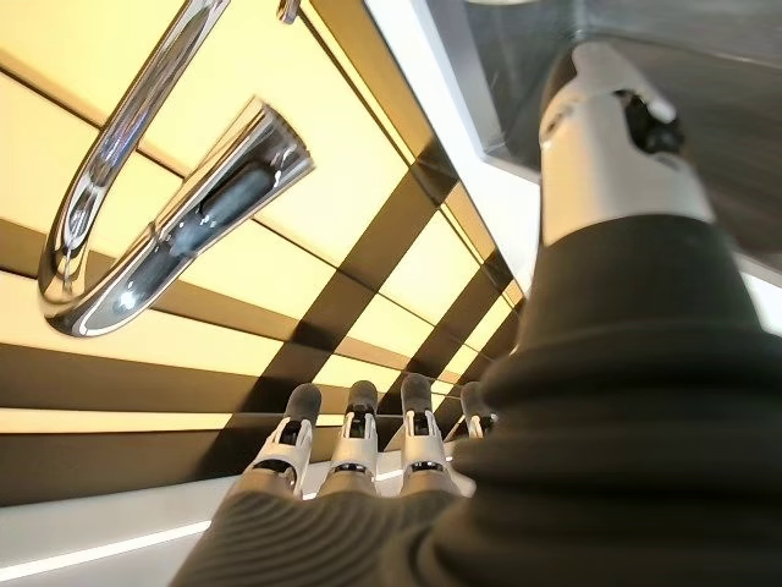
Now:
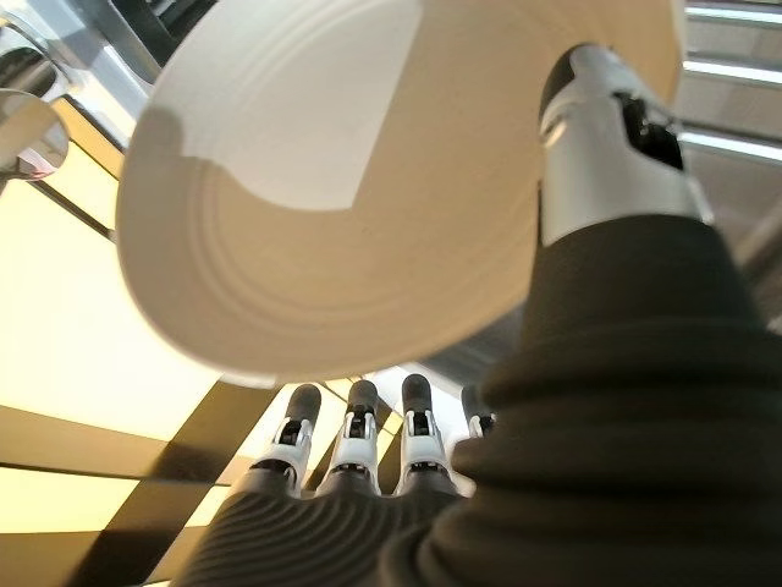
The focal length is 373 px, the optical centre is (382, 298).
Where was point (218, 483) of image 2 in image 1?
[377, 296]
